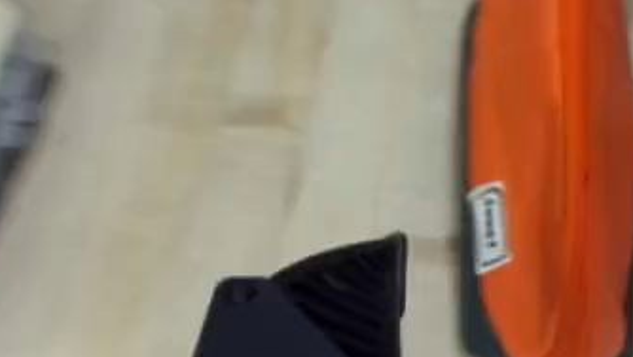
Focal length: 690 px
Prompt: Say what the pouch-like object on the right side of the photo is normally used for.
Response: It looks like a soft pouch or case, which is normally used for holding and carrying small items.

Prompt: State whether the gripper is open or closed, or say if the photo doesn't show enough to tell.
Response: It can't be told for sure, because only part of the gripper is in view at the bottom edge.

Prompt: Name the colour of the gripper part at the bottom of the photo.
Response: Black

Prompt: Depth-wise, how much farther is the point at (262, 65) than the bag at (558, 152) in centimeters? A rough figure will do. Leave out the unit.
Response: 13

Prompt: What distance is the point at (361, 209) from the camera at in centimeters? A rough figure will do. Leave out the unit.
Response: 34

